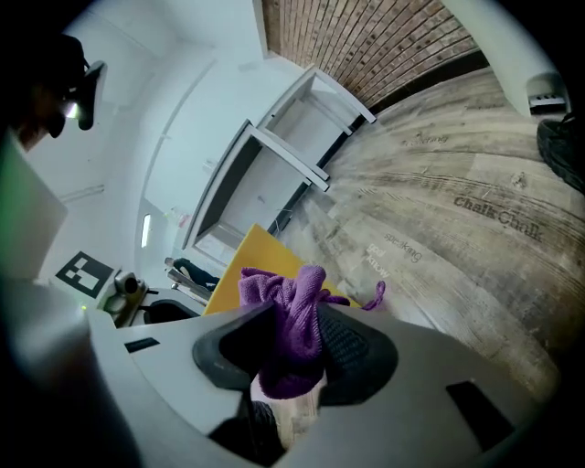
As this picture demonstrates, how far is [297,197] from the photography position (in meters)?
1.723

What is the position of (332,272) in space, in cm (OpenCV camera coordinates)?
(12.0, 12.7, 44.3)

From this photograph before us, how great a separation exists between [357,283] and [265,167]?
162.6 centimetres

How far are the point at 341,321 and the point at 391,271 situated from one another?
278mm

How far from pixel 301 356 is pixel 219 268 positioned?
1.355 meters

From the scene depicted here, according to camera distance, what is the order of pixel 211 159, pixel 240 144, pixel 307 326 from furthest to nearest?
pixel 211 159 → pixel 240 144 → pixel 307 326

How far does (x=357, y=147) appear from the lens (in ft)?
3.114

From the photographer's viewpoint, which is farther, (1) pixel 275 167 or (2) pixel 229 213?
(2) pixel 229 213

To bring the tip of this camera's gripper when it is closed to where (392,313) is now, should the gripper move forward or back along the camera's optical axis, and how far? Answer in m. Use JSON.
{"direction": "forward", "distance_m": 0.107}

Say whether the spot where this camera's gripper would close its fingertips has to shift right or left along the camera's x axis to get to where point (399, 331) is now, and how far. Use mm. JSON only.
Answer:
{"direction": "right", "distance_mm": 56}

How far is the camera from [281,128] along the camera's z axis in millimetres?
1351

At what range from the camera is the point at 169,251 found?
228.5cm

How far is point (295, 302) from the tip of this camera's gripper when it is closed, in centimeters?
1.1

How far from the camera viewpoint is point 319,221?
774mm

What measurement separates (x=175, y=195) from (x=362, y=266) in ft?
7.558

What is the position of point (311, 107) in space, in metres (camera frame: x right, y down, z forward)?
(0.178, -1.511, 1.281)

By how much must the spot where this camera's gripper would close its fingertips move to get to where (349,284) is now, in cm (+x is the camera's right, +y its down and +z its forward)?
(15.4, 8.4, 24.6)

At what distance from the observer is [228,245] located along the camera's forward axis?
1.585 meters

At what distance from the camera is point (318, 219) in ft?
2.635

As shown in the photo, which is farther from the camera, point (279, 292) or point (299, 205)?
point (299, 205)

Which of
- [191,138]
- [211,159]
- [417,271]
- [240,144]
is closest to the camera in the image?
[417,271]

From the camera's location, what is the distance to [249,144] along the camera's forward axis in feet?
3.198

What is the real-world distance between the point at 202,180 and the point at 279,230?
119.7 cm

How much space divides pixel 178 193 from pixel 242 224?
102.9 cm

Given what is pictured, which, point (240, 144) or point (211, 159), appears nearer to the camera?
point (240, 144)

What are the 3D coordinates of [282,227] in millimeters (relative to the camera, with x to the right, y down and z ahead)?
(-148, -85, 1526)

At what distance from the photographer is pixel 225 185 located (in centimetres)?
109.3
